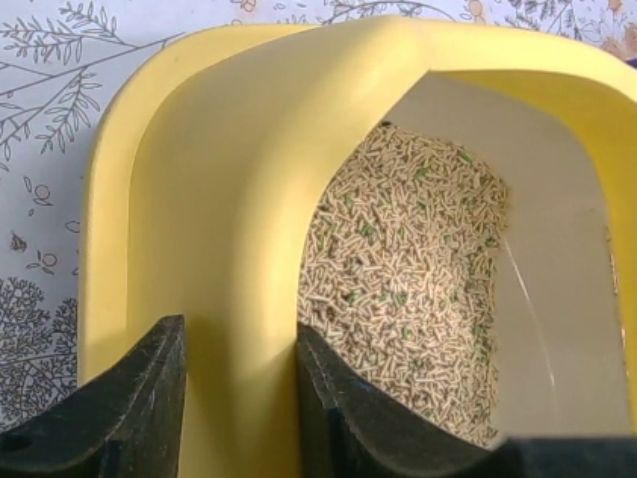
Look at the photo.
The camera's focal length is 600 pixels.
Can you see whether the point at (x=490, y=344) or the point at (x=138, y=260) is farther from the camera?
The point at (x=490, y=344) is the more distant one.

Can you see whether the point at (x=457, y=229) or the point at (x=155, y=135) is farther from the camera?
The point at (x=457, y=229) is the more distant one.

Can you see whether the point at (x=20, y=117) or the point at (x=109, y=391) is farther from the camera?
The point at (x=20, y=117) is the more distant one.

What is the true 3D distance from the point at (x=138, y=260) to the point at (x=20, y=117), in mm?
My estimate is 112 mm.

